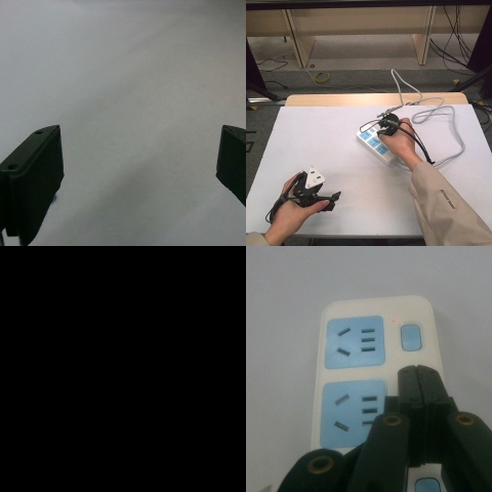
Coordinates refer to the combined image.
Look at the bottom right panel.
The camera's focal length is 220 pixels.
(1) What's the difference between how far the small blue rocker button at (409, 337) is and how far the spot at (418, 416) is from the camera?
Solution: Estimated 5.3 cm.
(2) depth from camera for the spot at (365, 345)
Solution: I'd say 13.1 cm.
(3) Is the spot at (463, 255) out past 8 cm from the camera?
Solution: Yes
